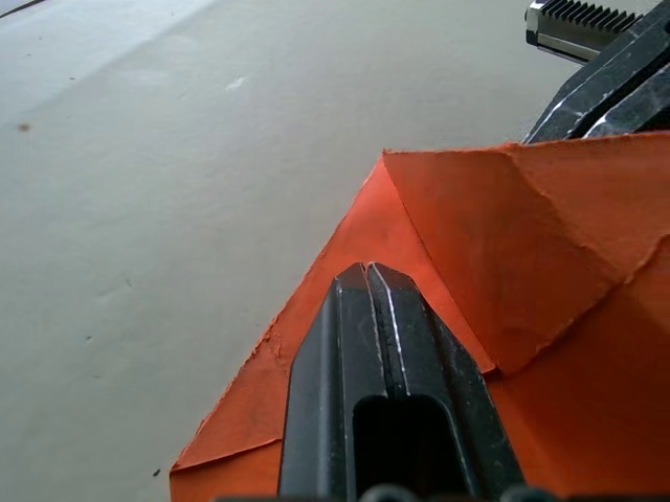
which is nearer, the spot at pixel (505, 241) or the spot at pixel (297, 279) spot at pixel (505, 241)
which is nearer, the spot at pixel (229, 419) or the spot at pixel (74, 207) spot at pixel (229, 419)
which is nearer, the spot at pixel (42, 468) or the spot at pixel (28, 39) spot at pixel (42, 468)
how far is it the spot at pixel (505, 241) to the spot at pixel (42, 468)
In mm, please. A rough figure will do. 94
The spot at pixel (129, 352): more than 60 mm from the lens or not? Yes
